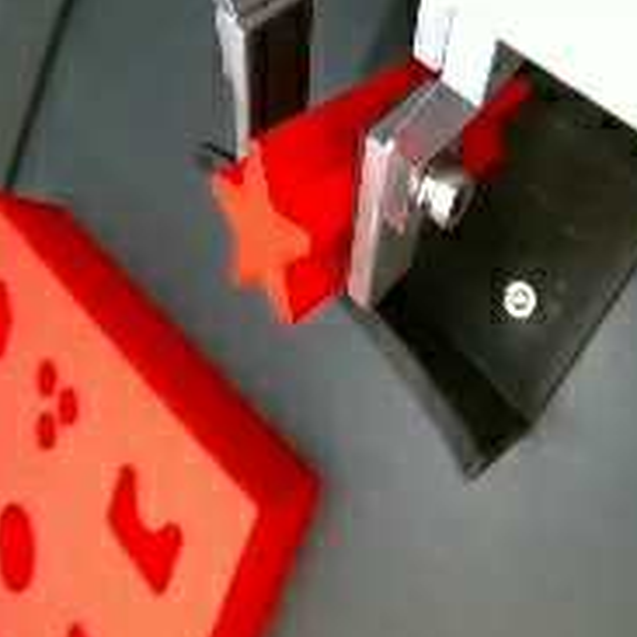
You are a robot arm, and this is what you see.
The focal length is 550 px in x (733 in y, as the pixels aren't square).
Roughly how far is pixel (x=576, y=53) from pixel (x=617, y=475) in the actual scene, in centimetres? Answer: ~15.3cm
Estimate the camera's range to pixel (x=221, y=259). Measure in centimetres. Answer: ~27.8cm
Is the distance from the camera to pixel (x=576, y=53) greater than the distance to pixel (x=614, y=276)? (Y/N) Answer: N
